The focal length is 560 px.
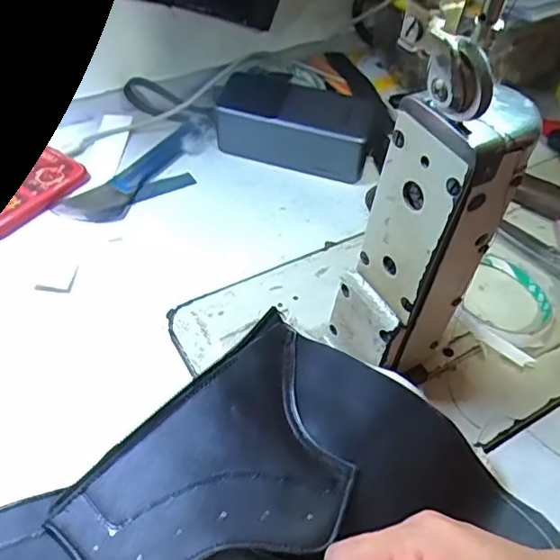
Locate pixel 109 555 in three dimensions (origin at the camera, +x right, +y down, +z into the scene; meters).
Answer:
(-0.074, 0.120, 0.244)

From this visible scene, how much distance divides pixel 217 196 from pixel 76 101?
0.573ft

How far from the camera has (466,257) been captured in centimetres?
28.0

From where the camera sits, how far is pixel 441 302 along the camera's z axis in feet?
1.023

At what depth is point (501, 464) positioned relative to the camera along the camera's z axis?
12.78 inches

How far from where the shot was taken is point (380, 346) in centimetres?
31.0

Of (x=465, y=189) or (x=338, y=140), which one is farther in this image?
(x=338, y=140)

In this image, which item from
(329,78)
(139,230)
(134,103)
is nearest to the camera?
(139,230)

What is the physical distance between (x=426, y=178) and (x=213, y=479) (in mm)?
171

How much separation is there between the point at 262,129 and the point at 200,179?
0.068 m

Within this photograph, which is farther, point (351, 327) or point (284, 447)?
point (351, 327)

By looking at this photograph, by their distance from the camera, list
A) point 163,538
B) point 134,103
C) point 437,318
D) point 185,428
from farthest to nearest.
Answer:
1. point 134,103
2. point 437,318
3. point 185,428
4. point 163,538

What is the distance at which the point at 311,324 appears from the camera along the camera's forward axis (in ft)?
1.214

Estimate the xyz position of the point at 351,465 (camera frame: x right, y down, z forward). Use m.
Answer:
(0.036, 0.094, 0.283)

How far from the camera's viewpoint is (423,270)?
0.266 meters

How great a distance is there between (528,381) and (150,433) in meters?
0.238

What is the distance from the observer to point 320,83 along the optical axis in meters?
0.564

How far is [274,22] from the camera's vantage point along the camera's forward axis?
53.3 centimetres

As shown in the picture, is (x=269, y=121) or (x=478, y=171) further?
(x=269, y=121)

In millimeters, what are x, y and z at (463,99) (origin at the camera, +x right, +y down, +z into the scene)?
(68, -67, 206)

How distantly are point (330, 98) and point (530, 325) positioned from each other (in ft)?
0.850

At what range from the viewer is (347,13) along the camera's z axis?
579 millimetres
